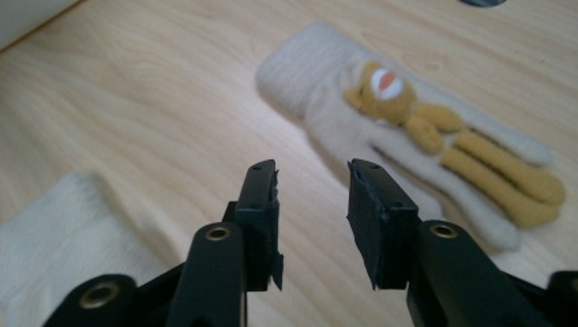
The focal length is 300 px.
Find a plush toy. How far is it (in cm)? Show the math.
Pixel: (524, 190)
Edges: (361, 75), (556, 216)
Apparent size = √((556 − 361)² + (216 − 75)²) = 241 px
Real size ≈ 13.8 cm
Distance = focal length × real size / apparent size = 300 × 13.8 / 241 = 17.2 cm
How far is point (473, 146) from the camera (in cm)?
18.0
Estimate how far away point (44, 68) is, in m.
0.26
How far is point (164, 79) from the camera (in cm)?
23.9
